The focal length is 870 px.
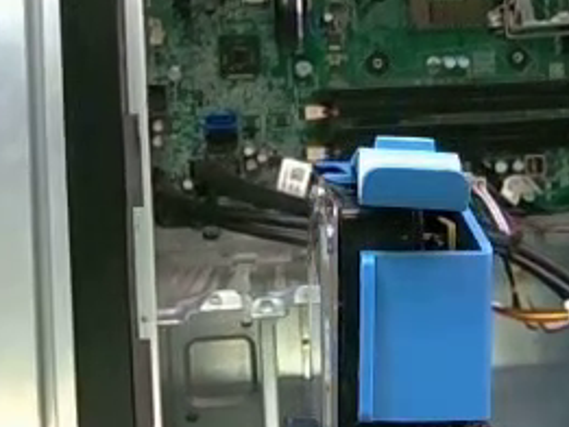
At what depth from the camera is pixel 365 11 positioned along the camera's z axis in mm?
441

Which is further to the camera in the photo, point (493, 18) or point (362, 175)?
point (493, 18)

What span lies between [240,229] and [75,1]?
136mm

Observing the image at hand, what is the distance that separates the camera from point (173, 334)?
466mm

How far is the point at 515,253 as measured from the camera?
389mm

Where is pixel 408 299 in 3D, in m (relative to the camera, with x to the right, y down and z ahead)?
(0.019, 0.013, 0.130)

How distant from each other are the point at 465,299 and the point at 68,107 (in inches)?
7.56

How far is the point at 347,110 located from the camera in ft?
1.441

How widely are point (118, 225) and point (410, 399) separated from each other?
6.98 inches

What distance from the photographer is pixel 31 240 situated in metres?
0.461

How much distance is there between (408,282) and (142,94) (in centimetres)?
18.4

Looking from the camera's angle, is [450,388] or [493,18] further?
[493,18]

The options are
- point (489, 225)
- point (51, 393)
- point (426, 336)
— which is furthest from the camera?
point (51, 393)

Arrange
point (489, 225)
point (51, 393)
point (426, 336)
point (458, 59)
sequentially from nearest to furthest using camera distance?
point (426, 336), point (489, 225), point (458, 59), point (51, 393)

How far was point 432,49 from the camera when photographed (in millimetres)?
443

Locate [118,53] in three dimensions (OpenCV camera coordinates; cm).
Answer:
(-5.5, -5.4, 28.8)

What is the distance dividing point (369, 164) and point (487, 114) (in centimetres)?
32.2

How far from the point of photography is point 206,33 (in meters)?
0.440

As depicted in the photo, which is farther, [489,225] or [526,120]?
[526,120]

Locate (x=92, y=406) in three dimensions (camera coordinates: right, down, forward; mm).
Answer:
(-62, 62, 295)

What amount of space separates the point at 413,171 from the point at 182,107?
1.055 ft

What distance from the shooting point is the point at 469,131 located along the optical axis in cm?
44.1

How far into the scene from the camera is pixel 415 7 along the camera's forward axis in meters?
0.439
